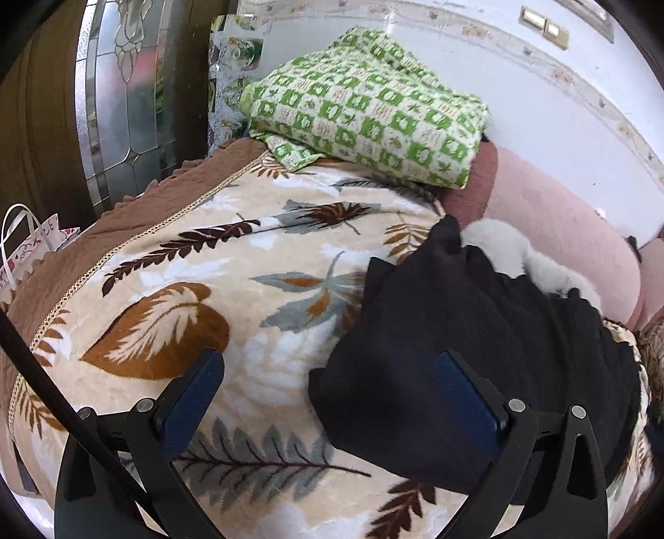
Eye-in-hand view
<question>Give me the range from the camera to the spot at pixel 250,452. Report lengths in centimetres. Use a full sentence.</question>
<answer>The spot at pixel 250,452 appears at a camera distance of 14.9 cm.</answer>
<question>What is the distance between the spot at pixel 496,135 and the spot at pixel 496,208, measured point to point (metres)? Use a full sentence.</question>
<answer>distance from the spot at pixel 496,135 to the spot at pixel 496,208 is roughly 0.336 m</answer>
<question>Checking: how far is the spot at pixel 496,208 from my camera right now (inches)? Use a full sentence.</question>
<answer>Seen from the camera, the spot at pixel 496,208 lies at a depth of 17.4 in.</answer>
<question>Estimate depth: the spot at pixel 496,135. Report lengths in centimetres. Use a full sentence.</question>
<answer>The depth of the spot at pixel 496,135 is 55.8 cm.</answer>
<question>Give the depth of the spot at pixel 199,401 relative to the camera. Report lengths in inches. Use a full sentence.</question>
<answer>From the lens, the spot at pixel 199,401 is about 3.2 in away.</answer>
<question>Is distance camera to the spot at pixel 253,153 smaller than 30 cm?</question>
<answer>no</answer>
